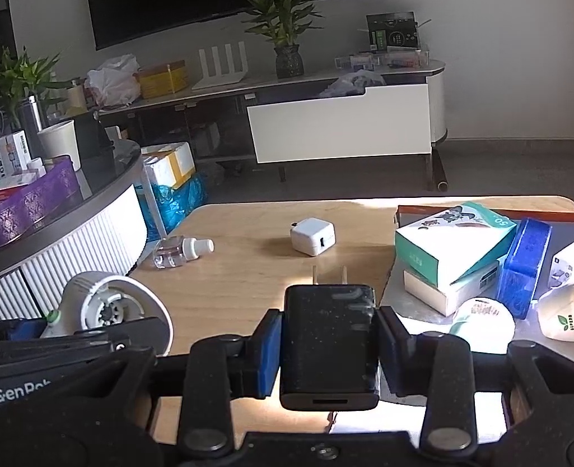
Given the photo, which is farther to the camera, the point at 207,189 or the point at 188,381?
the point at 207,189

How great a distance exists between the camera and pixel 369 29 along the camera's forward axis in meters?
1.422

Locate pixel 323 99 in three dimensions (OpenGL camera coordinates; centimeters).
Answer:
(10.9, 41.5, -124.6)

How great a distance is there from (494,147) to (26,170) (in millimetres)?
1612

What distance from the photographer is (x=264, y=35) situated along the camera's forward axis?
1421 millimetres

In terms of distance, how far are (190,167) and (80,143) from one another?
27.83 inches

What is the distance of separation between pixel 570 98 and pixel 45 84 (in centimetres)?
181.8

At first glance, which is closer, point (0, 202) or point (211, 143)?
point (0, 202)

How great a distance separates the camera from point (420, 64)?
4.152ft

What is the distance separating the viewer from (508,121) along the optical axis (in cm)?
146.5

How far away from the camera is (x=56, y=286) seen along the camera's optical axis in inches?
25.46

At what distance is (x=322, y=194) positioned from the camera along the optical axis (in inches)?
58.58

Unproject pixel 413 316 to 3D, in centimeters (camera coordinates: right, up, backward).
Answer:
(10.9, -7.3, -34.8)

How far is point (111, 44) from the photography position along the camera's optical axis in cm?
172.0

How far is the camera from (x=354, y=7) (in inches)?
56.16

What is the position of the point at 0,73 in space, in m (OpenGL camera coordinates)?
(-0.710, 0.374, -0.782)

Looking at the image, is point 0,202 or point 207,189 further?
point 207,189

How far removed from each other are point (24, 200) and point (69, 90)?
1365 millimetres

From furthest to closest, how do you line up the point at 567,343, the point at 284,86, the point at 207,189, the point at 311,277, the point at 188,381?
the point at 207,189 > the point at 284,86 > the point at 311,277 > the point at 567,343 > the point at 188,381

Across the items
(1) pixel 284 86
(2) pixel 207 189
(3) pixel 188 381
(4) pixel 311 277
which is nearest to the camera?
(3) pixel 188 381

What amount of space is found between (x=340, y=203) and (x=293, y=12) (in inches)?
42.62

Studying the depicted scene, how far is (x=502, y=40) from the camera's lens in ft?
4.312

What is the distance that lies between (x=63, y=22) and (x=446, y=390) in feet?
7.795
